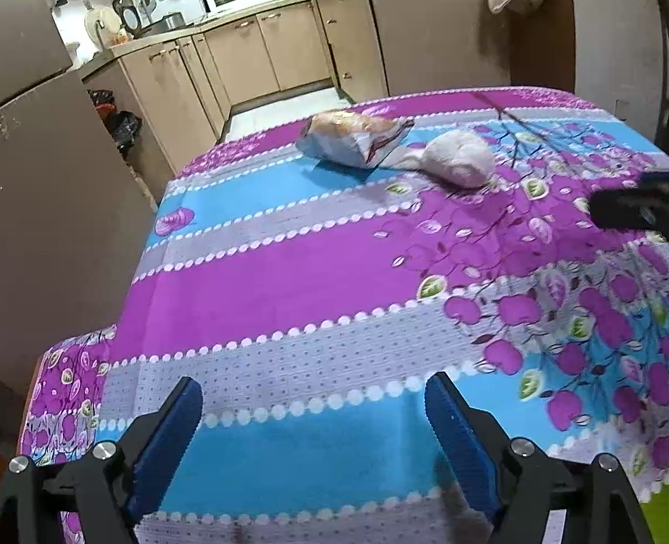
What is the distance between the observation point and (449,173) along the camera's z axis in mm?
213

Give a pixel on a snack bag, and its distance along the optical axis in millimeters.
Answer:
(355, 138), 236 millimeters

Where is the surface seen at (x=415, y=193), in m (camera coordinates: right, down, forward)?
(0.058, -0.056, 0.229)

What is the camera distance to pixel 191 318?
7.57 inches

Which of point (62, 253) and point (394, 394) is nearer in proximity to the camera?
point (394, 394)

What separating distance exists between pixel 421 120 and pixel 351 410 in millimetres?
302

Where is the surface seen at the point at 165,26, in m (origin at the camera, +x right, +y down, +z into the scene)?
(-1.099, -1.702, 1.596)

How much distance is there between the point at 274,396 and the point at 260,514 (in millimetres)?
57

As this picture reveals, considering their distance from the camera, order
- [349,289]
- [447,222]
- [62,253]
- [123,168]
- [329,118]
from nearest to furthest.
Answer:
1. [349,289]
2. [447,222]
3. [329,118]
4. [62,253]
5. [123,168]

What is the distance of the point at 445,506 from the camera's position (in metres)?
0.099

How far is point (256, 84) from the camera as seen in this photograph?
2.215 meters

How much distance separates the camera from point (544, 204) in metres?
0.200

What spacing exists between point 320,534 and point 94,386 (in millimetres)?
257

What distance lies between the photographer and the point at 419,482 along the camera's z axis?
108 mm

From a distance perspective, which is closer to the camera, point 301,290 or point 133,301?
point 301,290

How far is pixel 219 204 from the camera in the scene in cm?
28.0

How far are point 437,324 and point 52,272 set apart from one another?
0.563m

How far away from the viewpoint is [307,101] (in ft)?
7.054

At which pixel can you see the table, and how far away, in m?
(289, 284), 0.194 m
